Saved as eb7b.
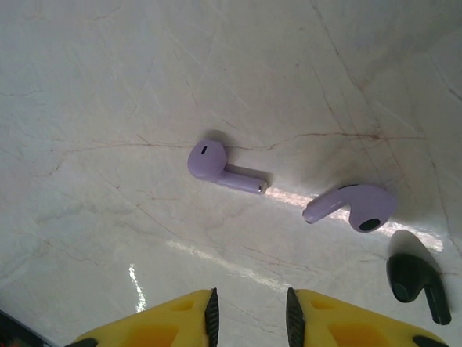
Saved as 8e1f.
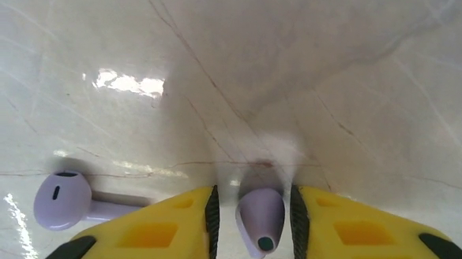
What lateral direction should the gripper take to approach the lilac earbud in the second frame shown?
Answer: left
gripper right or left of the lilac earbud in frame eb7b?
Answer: left
